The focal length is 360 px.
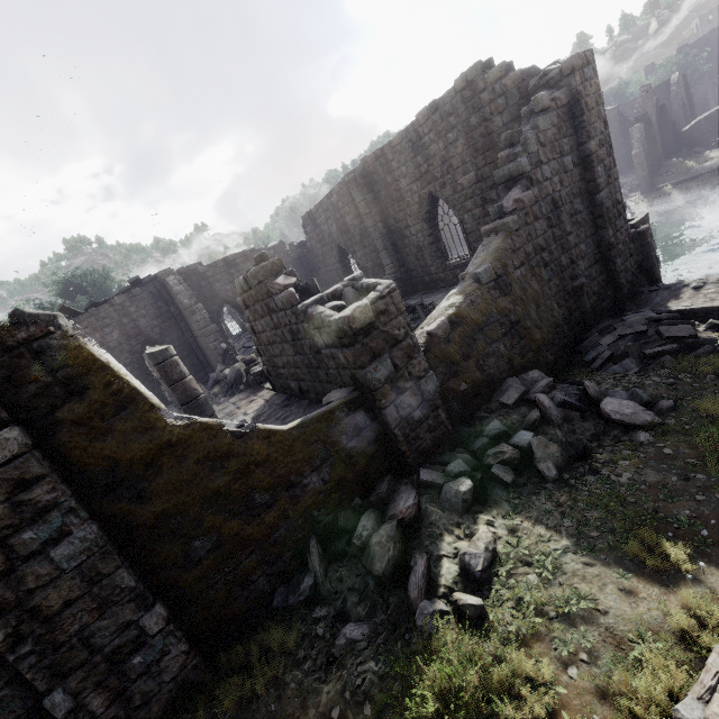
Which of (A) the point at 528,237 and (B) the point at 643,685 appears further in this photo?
(A) the point at 528,237

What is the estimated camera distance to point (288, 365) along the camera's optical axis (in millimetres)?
10570

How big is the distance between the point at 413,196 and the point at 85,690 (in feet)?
57.1

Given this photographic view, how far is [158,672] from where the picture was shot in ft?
15.6

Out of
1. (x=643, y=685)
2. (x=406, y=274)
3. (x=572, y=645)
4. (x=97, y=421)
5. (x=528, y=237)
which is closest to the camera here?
(x=643, y=685)

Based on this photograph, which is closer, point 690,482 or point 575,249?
point 690,482

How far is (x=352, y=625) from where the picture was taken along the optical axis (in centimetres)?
490

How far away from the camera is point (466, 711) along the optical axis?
140 inches

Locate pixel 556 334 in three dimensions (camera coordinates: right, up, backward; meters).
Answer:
(5.45, 0.70, -9.94)

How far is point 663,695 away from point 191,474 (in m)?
5.60

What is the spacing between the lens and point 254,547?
5691 mm

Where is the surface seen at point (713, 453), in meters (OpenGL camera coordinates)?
(5.50, -1.45, -5.57)

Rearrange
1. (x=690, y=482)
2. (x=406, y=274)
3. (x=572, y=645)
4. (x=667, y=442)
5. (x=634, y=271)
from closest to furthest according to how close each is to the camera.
(x=572, y=645) → (x=690, y=482) → (x=667, y=442) → (x=634, y=271) → (x=406, y=274)

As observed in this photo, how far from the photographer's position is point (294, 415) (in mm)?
10211

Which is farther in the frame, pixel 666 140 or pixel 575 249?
pixel 666 140

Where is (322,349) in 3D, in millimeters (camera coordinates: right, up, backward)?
(-728, 191, -7172)

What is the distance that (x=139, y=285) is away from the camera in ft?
72.6

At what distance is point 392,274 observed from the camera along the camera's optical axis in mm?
18953

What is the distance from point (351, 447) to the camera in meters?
6.56

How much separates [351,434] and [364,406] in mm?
569

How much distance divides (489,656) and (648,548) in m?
2.43

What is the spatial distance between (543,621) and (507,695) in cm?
89

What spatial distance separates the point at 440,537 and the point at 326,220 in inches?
799
